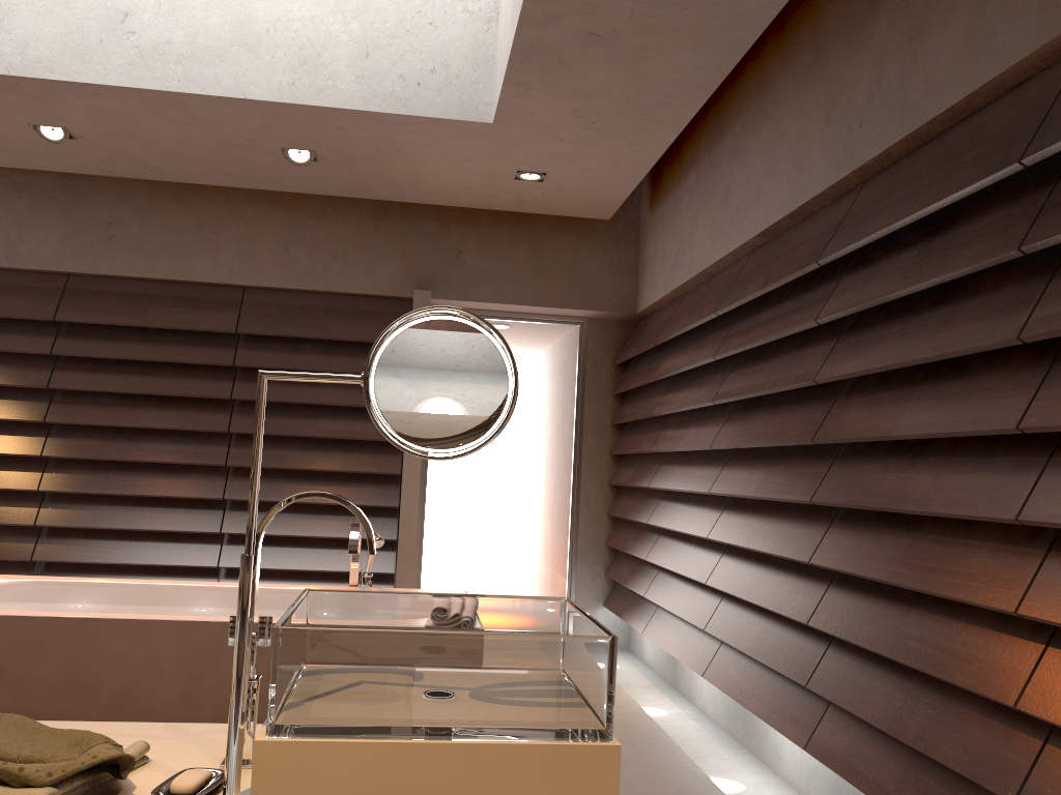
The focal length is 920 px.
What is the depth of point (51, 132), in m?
4.318
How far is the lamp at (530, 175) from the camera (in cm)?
466.6
